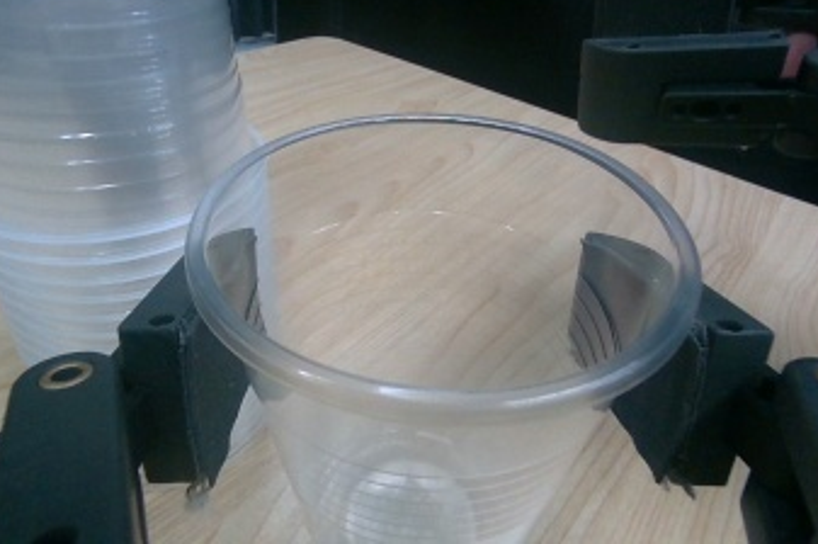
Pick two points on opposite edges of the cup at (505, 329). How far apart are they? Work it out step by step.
True size ≈ 6.2 cm
Endpoints: (212, 329), (688, 329)
Apparent size = 688 − 212 = 476 px
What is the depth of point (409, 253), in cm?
15.4
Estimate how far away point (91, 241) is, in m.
0.102
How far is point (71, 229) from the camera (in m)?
0.102
